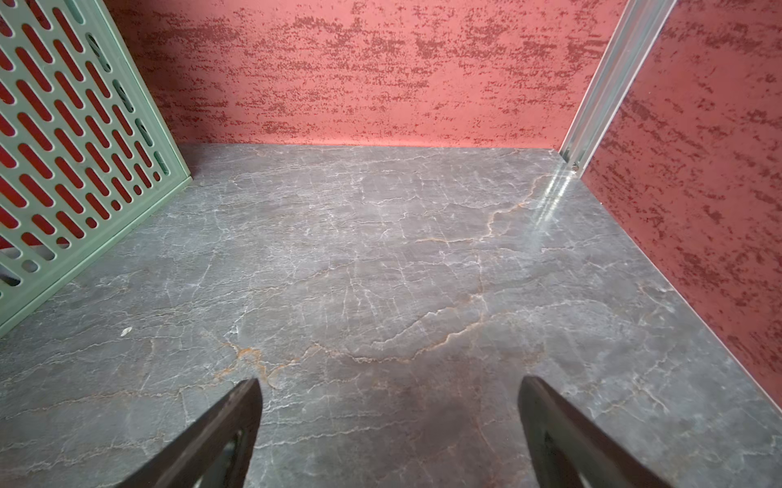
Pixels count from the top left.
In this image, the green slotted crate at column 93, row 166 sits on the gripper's left.
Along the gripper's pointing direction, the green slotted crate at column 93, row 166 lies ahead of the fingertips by 17.5 centimeters.
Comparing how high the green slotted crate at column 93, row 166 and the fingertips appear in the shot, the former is higher.
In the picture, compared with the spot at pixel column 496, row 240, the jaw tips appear lower.
